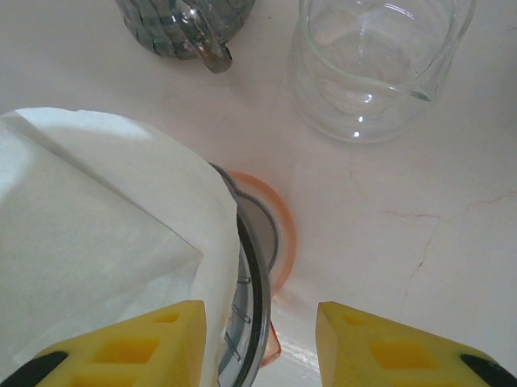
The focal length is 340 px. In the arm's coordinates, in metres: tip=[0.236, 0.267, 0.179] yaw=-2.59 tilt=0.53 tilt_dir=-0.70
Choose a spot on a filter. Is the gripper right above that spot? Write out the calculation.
Filter: at (93, 222)
Spot straight below the gripper: (299, 247)
Gap right in the image ≈ -0.059 m
Gap up in the image ≈ 0.024 m
Image right, in the arm's axes = (cos(yaw), sin(yaw)) = (cos(-2.59), sin(-2.59)) = (-0.852, -0.524)
Image up, in the arm's axes = (-sin(yaw), cos(yaw)) = (0.524, -0.852)
Move = gap right × image right + gap up × image up = -0.059 × (-0.852, -0.524) + 0.024 × (0.524, -0.852) = (0.063, 0.010) m
New position = tip + move = (0.236, 0.267) + (0.063, 0.010) = (0.299, 0.277) m
Length of the move = √(0.063² + 0.010²) = 0.064 m
Lined up (within 0.02 m)? 0.064 ≥ 0.02, so no
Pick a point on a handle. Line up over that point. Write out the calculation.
Handle: at (184, 18)
Spot straight below the gripper: (299, 247)
Gap right in the image ≈ -0.060 m
Gap up in the image ≈ 0.135 m
Image right, in the arm's axes = (cos(yaw), sin(yaw)) = (cos(-2.59), sin(-2.59)) = (-0.852, -0.524)
Image up, in the arm's axes = (-sin(yaw), cos(yaw)) = (0.524, -0.852)
Move = gap right × image right + gap up × image up = -0.060 × (-0.852, -0.524) + 0.135 × (0.524, -0.852) = (0.122, -0.084) m
New position = tip + move = (0.236, 0.267) + (0.122, -0.084) = (0.358, 0.183) m
Length of the move = √(0.122² + (-0.084)²) = 0.148 m
Lined up already (within 0.02 m)? 0.148 ≥ 0.02, so no
